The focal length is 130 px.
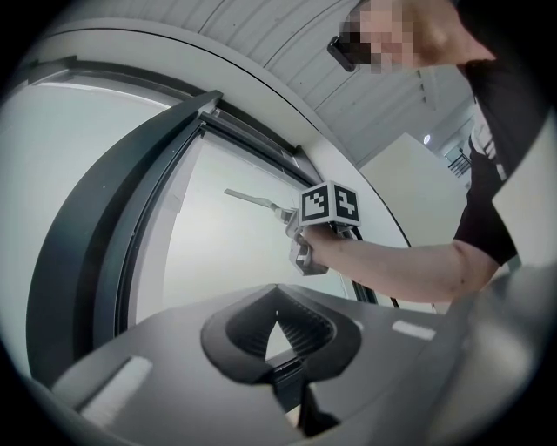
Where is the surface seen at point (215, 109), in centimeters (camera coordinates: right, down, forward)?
(-45.6, -83.6, 72.9)

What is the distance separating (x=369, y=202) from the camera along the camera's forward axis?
649mm

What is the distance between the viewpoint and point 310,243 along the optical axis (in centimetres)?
22.3

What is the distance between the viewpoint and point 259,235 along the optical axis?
39.8cm

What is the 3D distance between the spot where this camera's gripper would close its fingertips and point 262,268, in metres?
0.24

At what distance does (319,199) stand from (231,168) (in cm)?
42.2

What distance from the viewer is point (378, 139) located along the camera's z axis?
1527mm

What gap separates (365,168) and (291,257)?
804mm

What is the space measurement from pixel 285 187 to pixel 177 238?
586mm

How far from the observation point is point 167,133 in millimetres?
212

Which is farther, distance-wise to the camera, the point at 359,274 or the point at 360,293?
the point at 360,293

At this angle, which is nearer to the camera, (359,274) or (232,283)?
(359,274)

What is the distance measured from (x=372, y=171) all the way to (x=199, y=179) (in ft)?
2.90

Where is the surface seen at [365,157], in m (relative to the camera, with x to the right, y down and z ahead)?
(1.420, -1.081, 1.782)

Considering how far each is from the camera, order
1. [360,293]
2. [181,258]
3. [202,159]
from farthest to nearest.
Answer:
[360,293], [202,159], [181,258]

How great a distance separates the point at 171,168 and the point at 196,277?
0.24 metres

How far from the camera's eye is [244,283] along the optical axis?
0.926 feet

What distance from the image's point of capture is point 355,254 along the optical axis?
171 millimetres

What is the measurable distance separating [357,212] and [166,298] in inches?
13.54

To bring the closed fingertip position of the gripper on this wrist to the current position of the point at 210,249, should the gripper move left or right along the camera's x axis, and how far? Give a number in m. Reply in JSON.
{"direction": "left", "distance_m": 0.159}

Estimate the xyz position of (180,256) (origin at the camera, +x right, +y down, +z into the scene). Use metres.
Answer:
(-0.191, 0.065, 0.221)

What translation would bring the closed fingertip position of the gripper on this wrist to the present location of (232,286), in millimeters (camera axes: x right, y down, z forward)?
(-105, 83, 152)

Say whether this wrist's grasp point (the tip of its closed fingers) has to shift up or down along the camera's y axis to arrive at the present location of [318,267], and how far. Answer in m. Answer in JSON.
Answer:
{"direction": "down", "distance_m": 0.030}

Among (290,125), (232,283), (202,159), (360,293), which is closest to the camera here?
(232,283)

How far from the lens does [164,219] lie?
0.23m

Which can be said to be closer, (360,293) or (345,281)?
(360,293)

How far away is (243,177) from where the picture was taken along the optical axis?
19.75 inches
